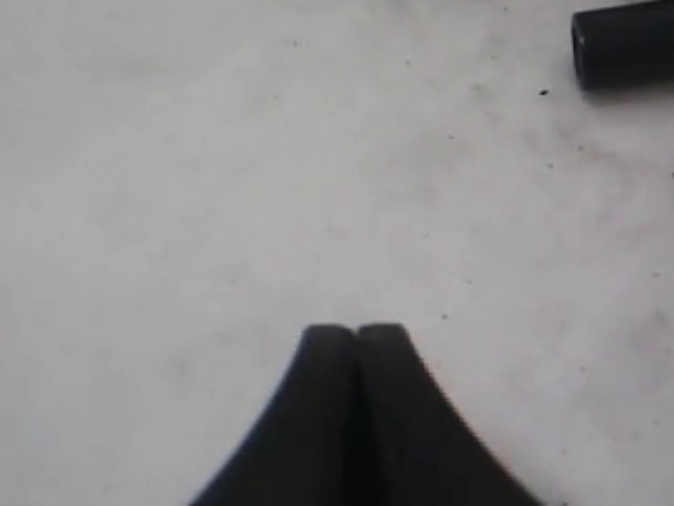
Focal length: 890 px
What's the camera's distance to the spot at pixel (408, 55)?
21.6 cm
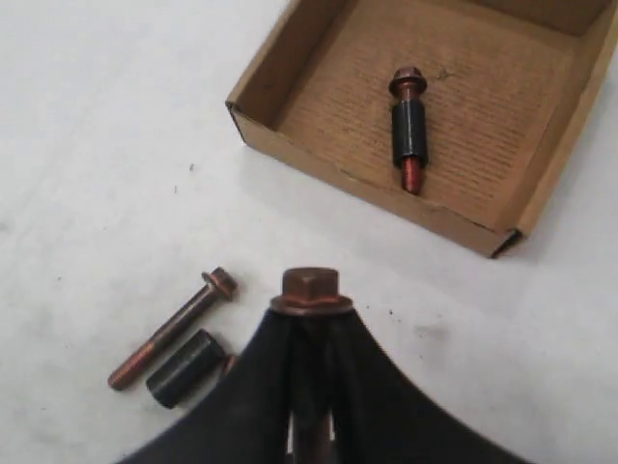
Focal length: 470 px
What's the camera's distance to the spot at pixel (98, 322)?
24.3 cm
